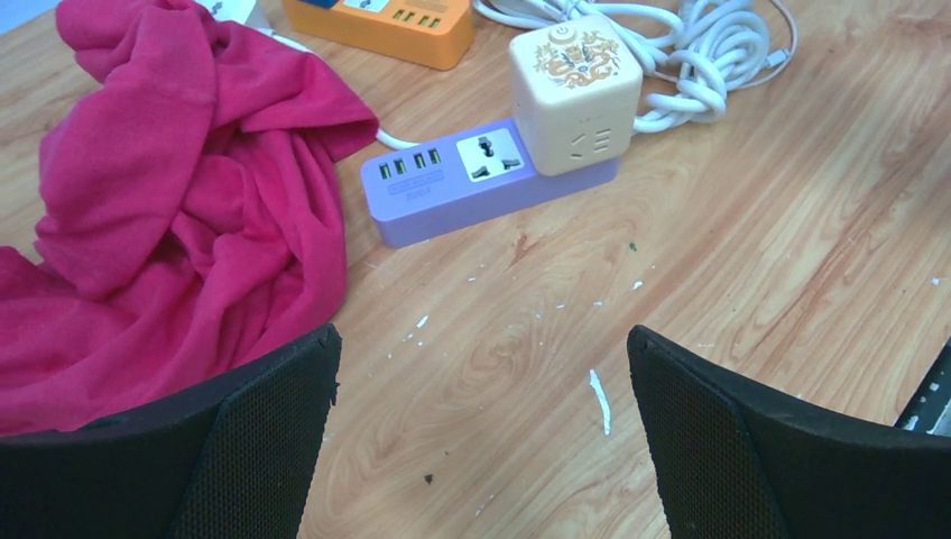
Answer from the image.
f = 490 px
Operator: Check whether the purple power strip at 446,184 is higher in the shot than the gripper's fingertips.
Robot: yes
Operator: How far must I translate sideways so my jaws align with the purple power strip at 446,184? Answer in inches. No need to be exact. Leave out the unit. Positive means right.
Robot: -1
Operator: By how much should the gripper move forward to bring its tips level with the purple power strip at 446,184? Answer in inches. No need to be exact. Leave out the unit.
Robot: 6
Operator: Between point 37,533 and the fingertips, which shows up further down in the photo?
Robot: point 37,533
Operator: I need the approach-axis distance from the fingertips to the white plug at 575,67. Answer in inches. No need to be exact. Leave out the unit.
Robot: 6
